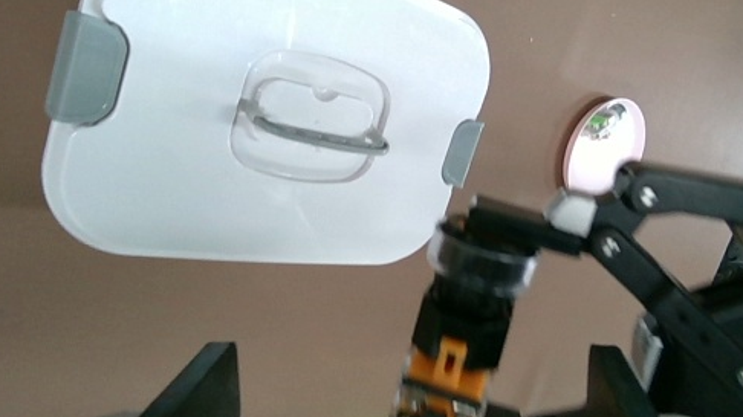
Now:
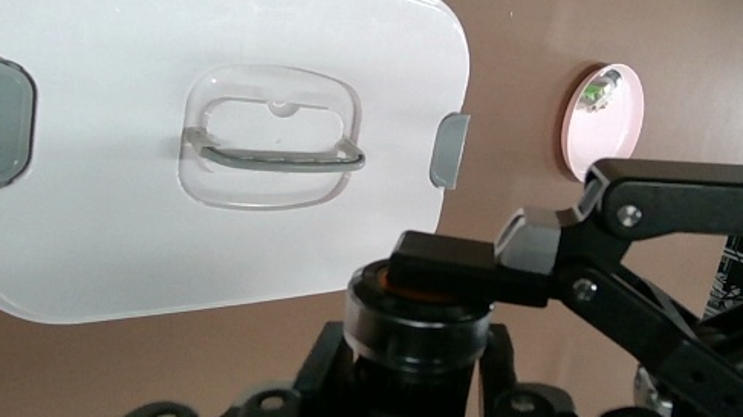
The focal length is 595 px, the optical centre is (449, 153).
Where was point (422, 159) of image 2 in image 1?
[437, 157]
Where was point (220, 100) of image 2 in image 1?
[273, 79]
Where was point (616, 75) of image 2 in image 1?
[622, 109]
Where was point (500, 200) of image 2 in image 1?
hidden
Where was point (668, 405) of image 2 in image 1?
moved
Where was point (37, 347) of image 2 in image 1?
[72, 281]
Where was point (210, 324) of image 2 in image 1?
[223, 285]
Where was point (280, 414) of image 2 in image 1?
on the gripper
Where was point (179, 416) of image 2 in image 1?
on the gripper
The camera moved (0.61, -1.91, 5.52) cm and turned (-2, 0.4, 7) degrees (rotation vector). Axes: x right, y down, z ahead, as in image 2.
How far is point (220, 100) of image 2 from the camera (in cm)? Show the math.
In image 1: (273, 79)
Lens distortion: small
With the camera's turn undone = (273, 79) rotated by (2, -0.4, -7) degrees = (259, 80)
Shift in x = 259 - 220 = 39 px
Pixels from centre = 259 - 449 = -190 px
Depth = (focal length * move right - pixels from centre * move ahead) / shift = (595 * 0.61 - (-190) * 5.52) / 39 = (362.95 - (-1048.8)) / 39 = 1411.75 / 39 = 36.2 cm
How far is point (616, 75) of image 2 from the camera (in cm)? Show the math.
In image 1: (622, 109)
Lens distortion: small
With the camera's turn undone = (622, 109) rotated by (2, -0.4, -7) degrees = (610, 68)
Shift in y = 68 - 75 = -7 px, too small to triangulate
Depth ≈ 83.7 cm
